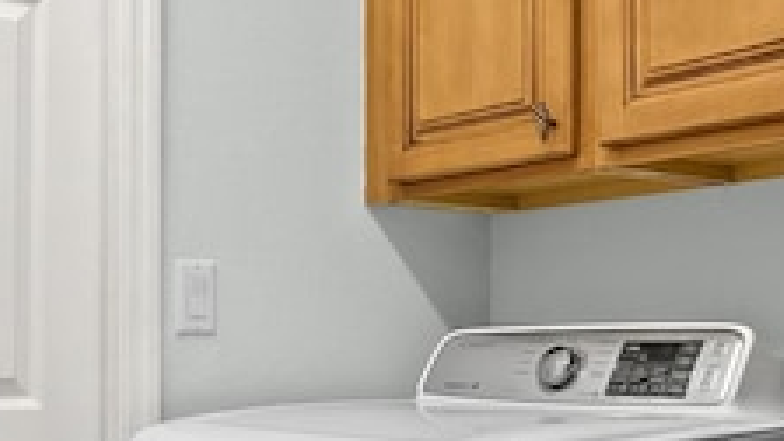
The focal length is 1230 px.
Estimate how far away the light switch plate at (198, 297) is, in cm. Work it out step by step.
Edge pixels: (196, 258), (196, 336)
Actual size: about 12.3 cm
Size in the image = 336 - 258 = 78 px
Distance from the camera = focal length * actual size / size in the image = 1230 * 12.3 / 78 = 194.0 cm
